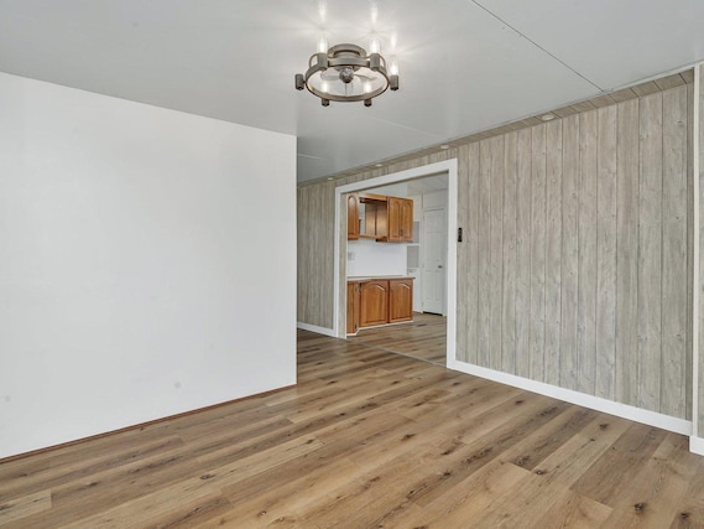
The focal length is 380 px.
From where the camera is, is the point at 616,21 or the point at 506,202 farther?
the point at 506,202

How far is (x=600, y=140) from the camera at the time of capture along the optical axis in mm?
2974

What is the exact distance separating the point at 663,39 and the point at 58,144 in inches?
148

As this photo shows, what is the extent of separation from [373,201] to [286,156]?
3.15 metres

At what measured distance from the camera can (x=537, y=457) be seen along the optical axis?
2328 millimetres

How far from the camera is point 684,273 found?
256 centimetres

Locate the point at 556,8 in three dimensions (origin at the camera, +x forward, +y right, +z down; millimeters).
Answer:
(1786, 980, -1227)

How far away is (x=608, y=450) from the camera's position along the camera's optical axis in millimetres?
2392

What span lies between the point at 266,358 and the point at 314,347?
168cm

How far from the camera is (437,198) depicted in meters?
8.35

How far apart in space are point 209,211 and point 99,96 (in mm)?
1073

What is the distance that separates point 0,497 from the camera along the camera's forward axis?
2097mm

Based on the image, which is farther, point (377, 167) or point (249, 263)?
point (377, 167)

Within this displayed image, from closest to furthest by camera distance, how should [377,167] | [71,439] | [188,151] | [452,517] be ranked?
[452,517] → [71,439] → [188,151] → [377,167]

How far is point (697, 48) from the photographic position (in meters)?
2.11

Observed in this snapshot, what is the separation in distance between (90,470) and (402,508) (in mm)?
1868

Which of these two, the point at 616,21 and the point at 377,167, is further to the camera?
the point at 377,167

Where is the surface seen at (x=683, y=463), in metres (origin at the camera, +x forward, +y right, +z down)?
(2.21, 1.99, 1.20)

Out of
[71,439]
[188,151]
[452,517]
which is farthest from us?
[188,151]

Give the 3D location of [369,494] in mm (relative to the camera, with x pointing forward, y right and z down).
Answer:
(2002, 94, 1210)

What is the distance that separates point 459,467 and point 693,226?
2219 millimetres

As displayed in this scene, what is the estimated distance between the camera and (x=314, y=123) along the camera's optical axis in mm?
3395

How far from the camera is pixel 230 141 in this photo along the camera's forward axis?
11.0 ft
